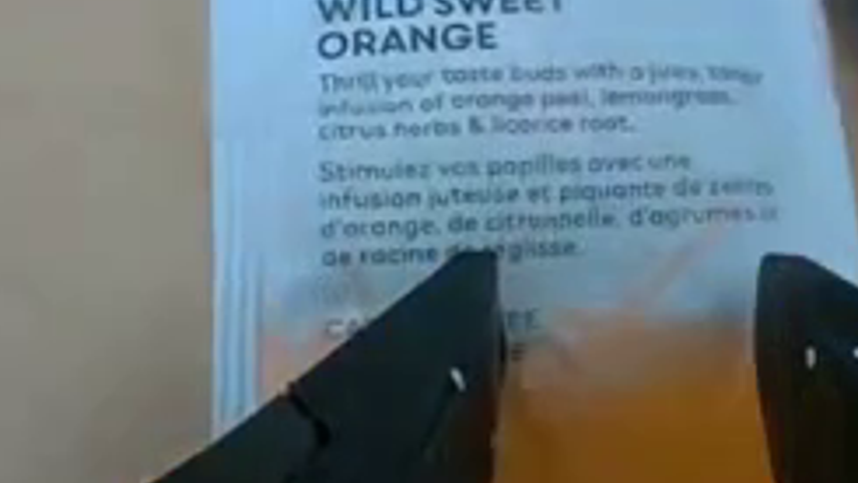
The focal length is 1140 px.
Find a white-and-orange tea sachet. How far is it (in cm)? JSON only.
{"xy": [530, 68], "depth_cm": 12.5}
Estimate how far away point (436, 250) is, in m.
0.117
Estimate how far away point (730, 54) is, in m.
0.129
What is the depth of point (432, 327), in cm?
8.7
